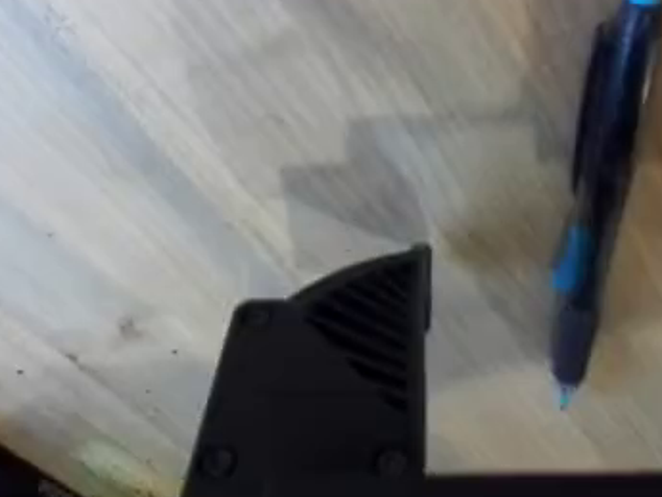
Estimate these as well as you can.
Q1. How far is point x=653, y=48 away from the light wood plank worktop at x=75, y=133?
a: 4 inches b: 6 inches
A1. b

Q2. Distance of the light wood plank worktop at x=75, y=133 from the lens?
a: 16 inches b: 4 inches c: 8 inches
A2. c

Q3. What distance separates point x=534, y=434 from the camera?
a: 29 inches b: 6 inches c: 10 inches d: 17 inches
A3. c

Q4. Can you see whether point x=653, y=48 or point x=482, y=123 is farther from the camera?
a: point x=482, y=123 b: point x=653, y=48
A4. a

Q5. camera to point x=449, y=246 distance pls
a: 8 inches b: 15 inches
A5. a

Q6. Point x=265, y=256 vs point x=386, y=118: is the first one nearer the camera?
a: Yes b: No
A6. b

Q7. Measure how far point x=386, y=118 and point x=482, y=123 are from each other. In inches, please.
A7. 1 inch

